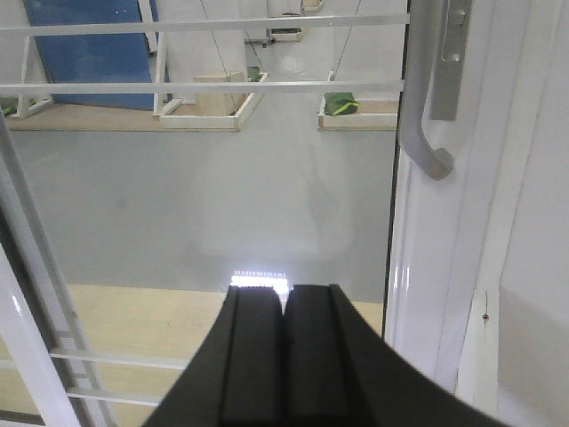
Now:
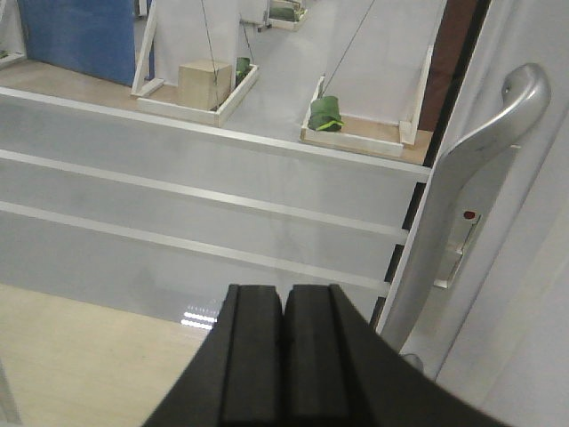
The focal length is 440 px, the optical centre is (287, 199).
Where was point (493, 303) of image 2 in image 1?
[507, 58]
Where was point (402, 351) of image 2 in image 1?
[432, 140]
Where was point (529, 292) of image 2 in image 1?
[537, 36]
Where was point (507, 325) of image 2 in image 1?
[525, 80]
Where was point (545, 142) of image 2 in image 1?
out of view
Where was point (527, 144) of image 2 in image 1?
out of view
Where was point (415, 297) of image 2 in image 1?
[431, 41]
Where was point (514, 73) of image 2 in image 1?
out of view
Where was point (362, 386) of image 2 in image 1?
on the gripper
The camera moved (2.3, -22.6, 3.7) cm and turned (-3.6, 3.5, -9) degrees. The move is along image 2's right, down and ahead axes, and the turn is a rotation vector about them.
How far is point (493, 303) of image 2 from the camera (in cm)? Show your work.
Same point in image 1: (507, 58)
Lens distortion: small
Corrected for the turn = (507, 58) rotated by (3.6, -3.5, 9) degrees = (499, 66)
Shift in y = 66 - 303 = -237 px
Pixels from centre = 66 - 199 = -133 px
Depth = (focal length · move down - pixels from centre · move ahead) / shift = (440 · (-22.6) - (-133) · 3.7) / (-237) = (-9944 - (-492.1)) / (-237) = -9451.9 / (-237) = 39.9 cm
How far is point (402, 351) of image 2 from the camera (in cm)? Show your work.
Same point in image 1: (432, 140)
Lens distortion: small
Corrected for the turn = (432, 140) rotated by (3.6, -3.5, 9) degrees = (413, 134)
Shift in y = 134 - 351 = -217 px
Pixels from centre = 134 - 199 = -65 px
Depth = (focal length · move down - pixels from centre · move ahead) / shift = (440 · (-22.6) - (-65) · 3.7) / (-217) = (-9944 - (-240.5)) / (-217) = -9703.5 / (-217) = 44.7 cm
